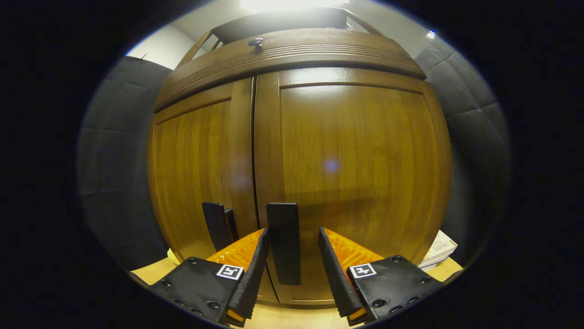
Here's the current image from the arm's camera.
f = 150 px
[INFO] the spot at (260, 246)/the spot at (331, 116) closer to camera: The spot at (260, 246)
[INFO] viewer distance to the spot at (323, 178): 15.2 centimetres
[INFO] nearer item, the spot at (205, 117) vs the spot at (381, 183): The spot at (381, 183)
